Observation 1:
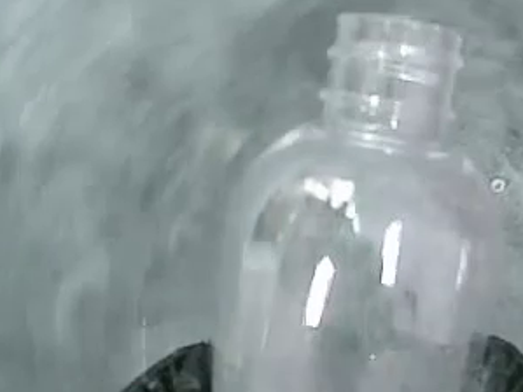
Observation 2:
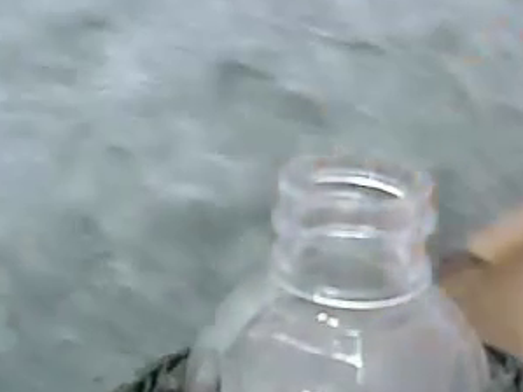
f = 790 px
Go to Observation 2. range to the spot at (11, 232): 24.4 centimetres
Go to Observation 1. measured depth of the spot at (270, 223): 14.7 centimetres
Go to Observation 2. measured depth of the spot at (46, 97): 25.8 centimetres
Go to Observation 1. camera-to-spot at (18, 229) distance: 17.6 centimetres
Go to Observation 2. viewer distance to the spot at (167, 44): 26.7 centimetres
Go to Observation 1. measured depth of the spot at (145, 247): 17.2 centimetres
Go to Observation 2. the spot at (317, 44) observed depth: 27.4 centimetres
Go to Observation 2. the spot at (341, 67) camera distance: 27.3 centimetres
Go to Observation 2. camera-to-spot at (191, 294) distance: 24.2 centimetres
